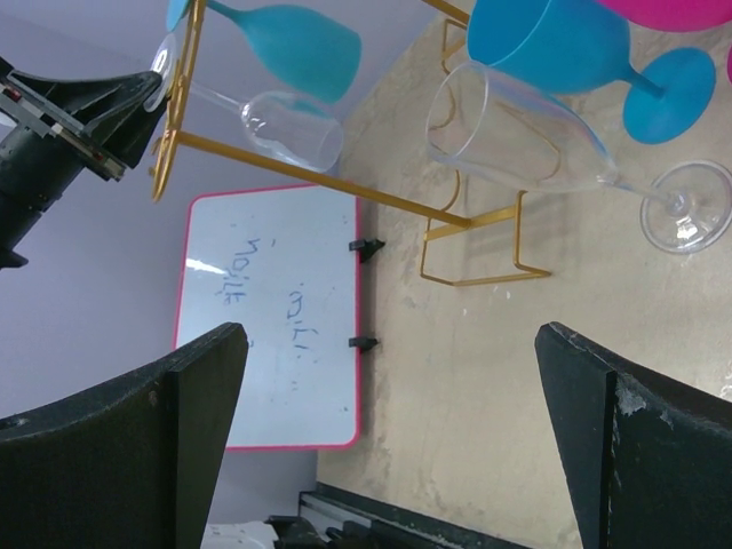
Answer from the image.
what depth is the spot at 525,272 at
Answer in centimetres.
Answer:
48.2
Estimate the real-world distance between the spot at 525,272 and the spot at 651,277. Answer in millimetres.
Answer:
135
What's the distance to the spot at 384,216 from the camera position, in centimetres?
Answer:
78.4
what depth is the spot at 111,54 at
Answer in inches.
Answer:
35.7
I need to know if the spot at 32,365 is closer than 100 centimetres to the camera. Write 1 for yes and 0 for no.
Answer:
1
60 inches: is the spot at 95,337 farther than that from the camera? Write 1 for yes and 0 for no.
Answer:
0
